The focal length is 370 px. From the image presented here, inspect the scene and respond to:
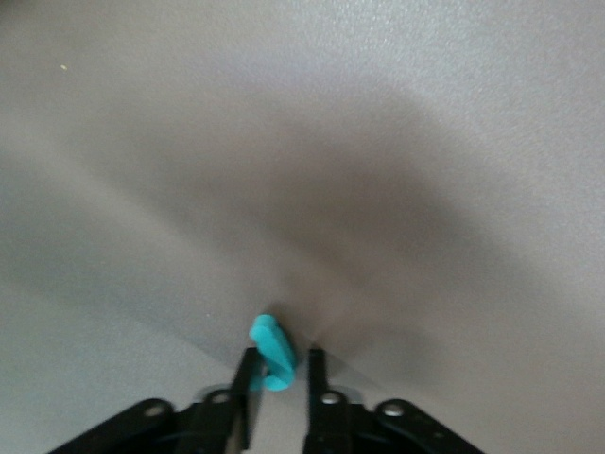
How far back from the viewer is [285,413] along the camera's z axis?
0.553 feet

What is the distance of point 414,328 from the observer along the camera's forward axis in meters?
0.144

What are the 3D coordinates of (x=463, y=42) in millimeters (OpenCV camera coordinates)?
(47, -56, 107)

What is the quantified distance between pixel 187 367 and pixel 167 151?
0.096 metres

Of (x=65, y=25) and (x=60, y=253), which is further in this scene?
(x=60, y=253)

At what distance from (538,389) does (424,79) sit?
13.1 centimetres

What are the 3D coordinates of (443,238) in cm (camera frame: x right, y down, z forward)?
(4.9, 0.3, 13.0)

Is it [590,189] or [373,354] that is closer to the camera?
[590,189]

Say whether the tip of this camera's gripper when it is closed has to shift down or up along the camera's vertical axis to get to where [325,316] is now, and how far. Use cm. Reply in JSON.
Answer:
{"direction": "up", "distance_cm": 2.8}

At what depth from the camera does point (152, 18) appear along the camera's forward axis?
11.4cm

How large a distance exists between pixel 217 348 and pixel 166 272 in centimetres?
4.0

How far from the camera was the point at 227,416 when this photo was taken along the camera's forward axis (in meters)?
0.108

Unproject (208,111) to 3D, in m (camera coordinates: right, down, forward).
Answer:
(-0.033, -0.040, 0.123)

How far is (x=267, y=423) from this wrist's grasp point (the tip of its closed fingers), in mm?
30

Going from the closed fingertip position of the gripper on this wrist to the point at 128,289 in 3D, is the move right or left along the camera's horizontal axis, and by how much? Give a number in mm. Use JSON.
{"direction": "left", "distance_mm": 64}

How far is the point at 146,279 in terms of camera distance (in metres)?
0.150

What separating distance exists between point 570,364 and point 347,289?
0.306 feet

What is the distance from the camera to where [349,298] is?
0.143 m

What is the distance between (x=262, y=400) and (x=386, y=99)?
0.450 ft

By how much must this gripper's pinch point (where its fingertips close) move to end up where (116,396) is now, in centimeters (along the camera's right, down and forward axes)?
(-8.1, 1.8, 1.2)

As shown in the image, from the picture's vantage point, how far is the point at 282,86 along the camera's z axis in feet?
0.385

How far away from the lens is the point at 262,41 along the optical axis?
113 mm

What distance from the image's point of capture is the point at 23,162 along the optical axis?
13.7 centimetres

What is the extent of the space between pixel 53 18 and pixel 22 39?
1.4cm
